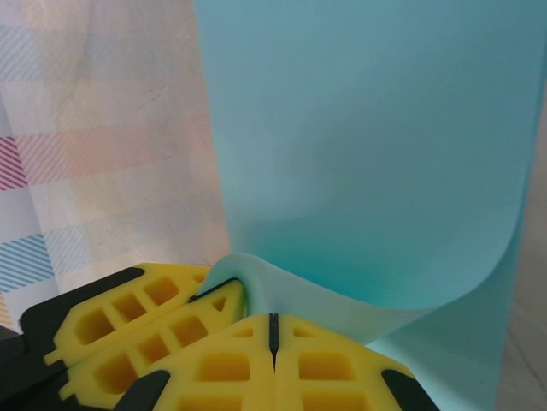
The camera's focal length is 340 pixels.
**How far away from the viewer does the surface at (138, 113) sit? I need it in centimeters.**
It's 17.0 centimeters away.

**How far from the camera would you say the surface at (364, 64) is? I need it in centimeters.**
7.6 centimeters.

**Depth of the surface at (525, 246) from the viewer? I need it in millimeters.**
I'd estimate 62 millimeters.

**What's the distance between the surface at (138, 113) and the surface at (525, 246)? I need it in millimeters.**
~166 millimeters

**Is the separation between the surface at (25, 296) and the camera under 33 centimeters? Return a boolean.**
false

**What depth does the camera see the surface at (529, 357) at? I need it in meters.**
Looks like 0.067 meters.

